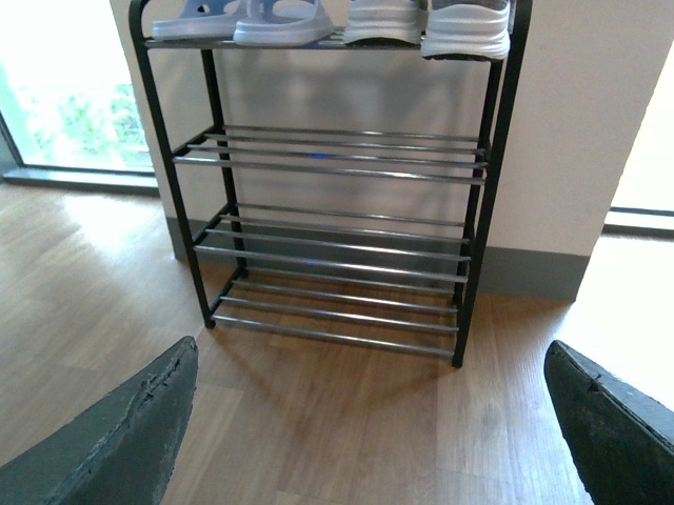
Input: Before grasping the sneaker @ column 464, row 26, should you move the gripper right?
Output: yes
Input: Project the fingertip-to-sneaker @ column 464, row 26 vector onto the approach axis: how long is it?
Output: about 41.8 cm
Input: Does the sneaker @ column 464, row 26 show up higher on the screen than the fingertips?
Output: yes
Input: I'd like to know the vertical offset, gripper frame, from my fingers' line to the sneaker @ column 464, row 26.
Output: up: 6.1 cm
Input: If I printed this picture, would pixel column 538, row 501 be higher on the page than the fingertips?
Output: no
